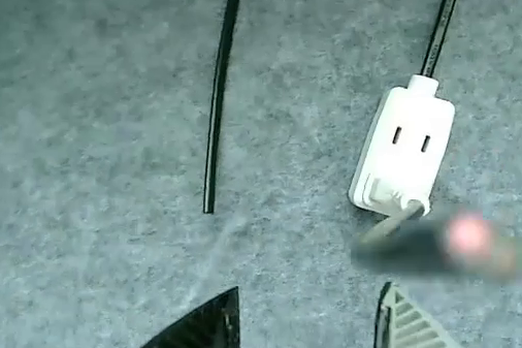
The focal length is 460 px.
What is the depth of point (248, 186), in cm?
20.3
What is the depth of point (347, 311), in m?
0.215
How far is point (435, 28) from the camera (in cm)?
18.9
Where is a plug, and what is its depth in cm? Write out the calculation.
Pixel: (404, 148)
Opposite edges: (385, 215), (425, 76)
Size in pixels = √((425 − 385)² + (215 − 76)²) = 145 px
Physical size ≈ 5.6 cm
Distance = focal length × physical size / size in pixels = 460 × 5.6 / 145 = 17.8 cm
